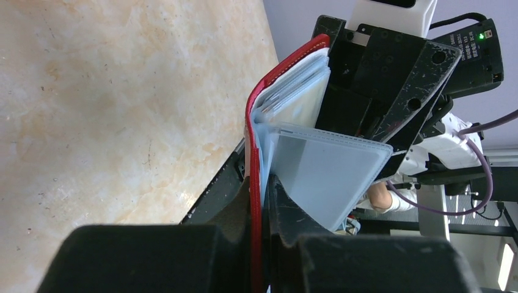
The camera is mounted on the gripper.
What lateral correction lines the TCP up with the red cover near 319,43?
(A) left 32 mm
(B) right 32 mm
(B)
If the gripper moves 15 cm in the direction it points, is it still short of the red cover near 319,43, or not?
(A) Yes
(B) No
(B)
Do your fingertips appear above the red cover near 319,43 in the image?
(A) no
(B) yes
(A)
